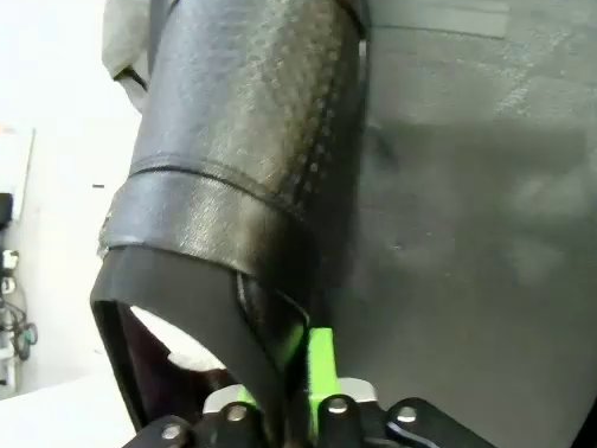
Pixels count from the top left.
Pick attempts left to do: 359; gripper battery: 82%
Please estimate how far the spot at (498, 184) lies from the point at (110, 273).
5.4 inches

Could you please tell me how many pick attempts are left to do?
359 pick attempts

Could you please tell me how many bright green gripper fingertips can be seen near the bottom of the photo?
There are two bright green fingertips in view.

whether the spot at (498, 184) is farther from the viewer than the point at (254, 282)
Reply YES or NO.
YES

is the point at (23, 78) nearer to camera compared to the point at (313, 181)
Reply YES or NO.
NO

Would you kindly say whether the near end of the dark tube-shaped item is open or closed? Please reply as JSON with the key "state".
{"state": "open"}

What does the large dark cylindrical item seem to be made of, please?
Black leather or imitation leather

